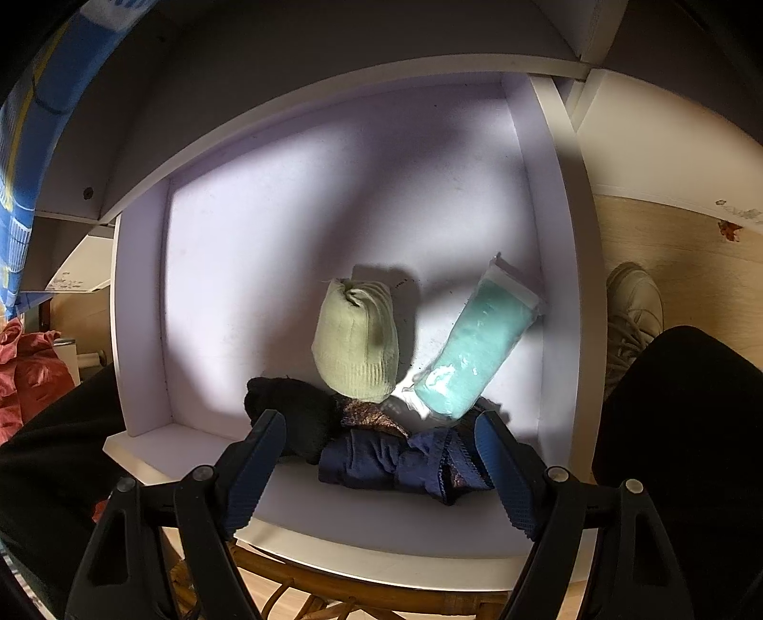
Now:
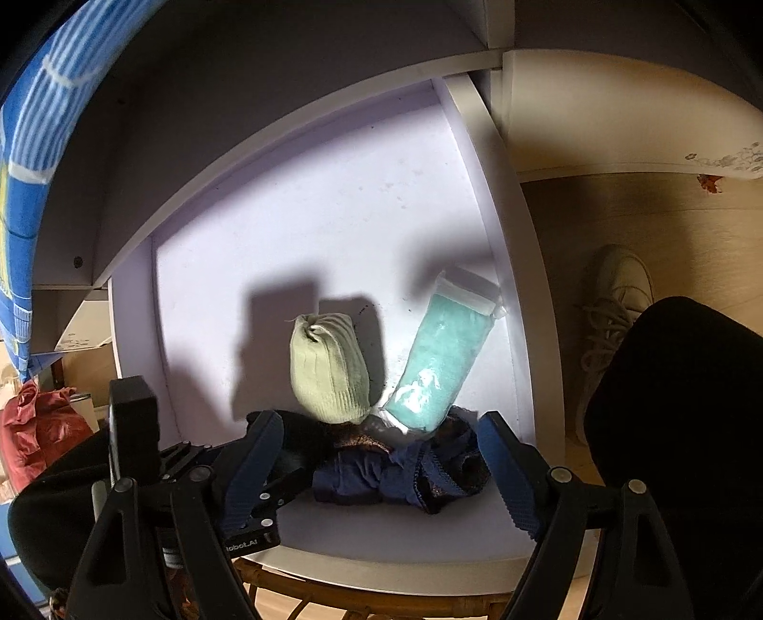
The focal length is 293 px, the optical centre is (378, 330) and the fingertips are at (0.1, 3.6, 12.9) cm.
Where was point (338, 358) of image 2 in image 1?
[377, 328]
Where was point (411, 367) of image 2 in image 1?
[451, 349]
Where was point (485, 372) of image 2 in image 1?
[515, 366]
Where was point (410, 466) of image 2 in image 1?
[436, 452]
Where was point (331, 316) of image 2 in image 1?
[371, 283]
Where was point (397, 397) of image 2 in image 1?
[430, 378]
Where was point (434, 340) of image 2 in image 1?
[480, 325]
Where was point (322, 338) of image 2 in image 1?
[364, 303]
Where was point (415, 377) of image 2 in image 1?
[453, 360]
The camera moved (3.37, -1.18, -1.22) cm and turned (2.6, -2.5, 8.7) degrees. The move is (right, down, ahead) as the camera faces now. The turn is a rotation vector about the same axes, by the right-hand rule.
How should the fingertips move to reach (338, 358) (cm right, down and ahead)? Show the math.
Same point in image 1: (377, 328)
Lens distortion: small
Without the rotation = (377, 328) rotated by (-2.6, 2.5, -8.7) degrees = (390, 340)
Shift in x = 390 − 338 = 52 px
Pixels from centre = 390 − 378 = 12 px
Depth = (focal length × move right − pixels from centre × move ahead) / shift = (293 × 3.37 − 12 × (-1.22)) / 52 = (987.41 − (-14.64)) / 52 = 1002.05 / 52 = 19.3 cm
Right of the camera = (x − centre x) × depth / focal length = (338 − 378) × 19.3 / 293 = -2.6 cm
Down from the camera = (y − centre y) × depth / focal length = (358 − 330) × 19.3 / 293 = 1.8 cm
Offset = (right, down, depth) − fingertips = (-2.6, 1.8, 19.3) − (0.1, 3.6, 12.9) = (-2.7, -1.8, 6.4) cm
Between the fingers? no
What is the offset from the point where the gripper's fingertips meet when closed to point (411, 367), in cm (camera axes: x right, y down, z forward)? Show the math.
Same point in image 1: (451, 349)
Lens distortion: small
Without the rotation = (451, 349) rotated by (-2.6, 2.5, -8.7) degrees = (468, 350)
Shift in x = 468 − 411 = 57 px
Pixels from centre = 468 − 378 = 90 px
Depth = (focal length × move right − pixels from centre × move ahead) / shift = (293 × 3.37 − 90 × (-1.22)) / 57 = (987.41 − (-109.8)) / 57 = 1097.21 / 57 = 19.2 cm
Right of the camera = (x − centre x) × depth / focal length = (411 − 378) × 19.2 / 293 = 2.2 cm
Down from the camera = (y − centre y) × depth / focal length = (367 − 330) × 19.2 / 293 = 2.4 cm
Offset = (right, down, depth) − fingertips = (2.2, 2.4, 19.2) − (0.1, 3.6, 12.9) = (2.1, -1.2, 6.3) cm
Between the fingers? no
